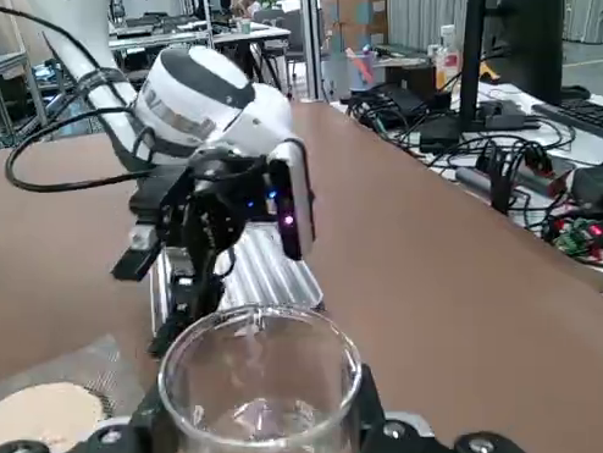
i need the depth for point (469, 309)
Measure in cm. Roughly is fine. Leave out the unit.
53
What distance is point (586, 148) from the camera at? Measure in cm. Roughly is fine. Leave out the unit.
98
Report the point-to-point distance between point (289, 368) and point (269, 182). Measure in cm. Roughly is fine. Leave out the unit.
21
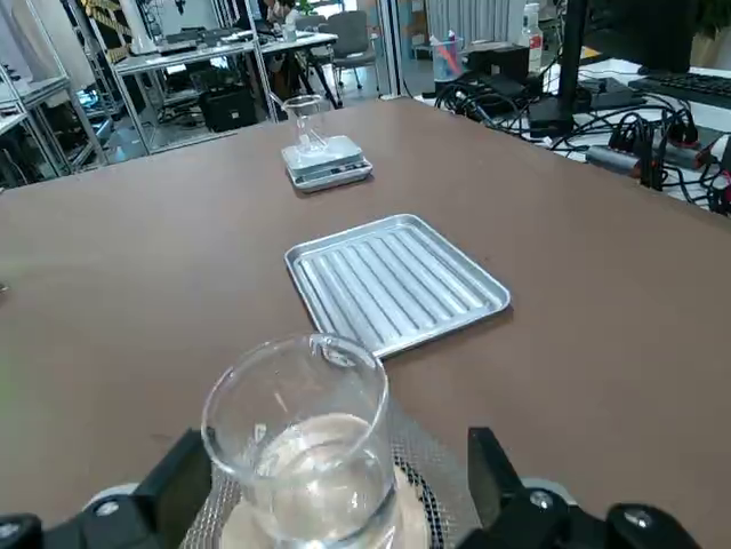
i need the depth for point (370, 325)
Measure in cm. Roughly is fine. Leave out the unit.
46
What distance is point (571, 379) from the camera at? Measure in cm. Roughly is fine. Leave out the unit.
37
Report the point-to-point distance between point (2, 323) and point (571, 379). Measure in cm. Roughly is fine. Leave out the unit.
69
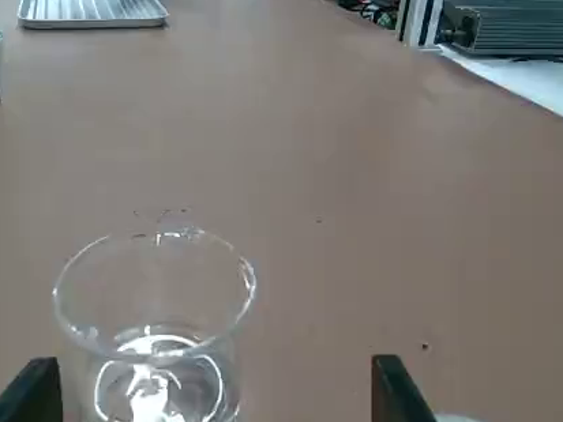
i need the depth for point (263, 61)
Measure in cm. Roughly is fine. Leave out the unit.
60
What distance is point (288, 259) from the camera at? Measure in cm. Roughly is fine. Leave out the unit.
29
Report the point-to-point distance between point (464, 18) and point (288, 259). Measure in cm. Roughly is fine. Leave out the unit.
57
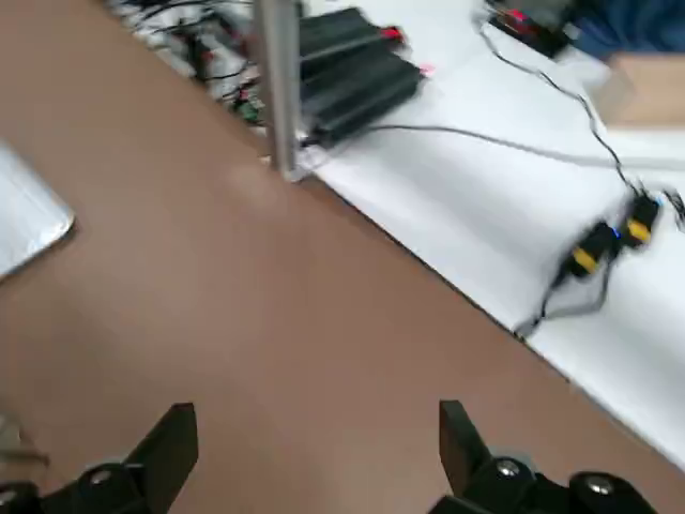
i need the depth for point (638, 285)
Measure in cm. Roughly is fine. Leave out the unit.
64
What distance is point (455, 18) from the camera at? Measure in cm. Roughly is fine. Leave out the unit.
97
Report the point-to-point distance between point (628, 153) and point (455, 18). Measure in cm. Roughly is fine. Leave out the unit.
50
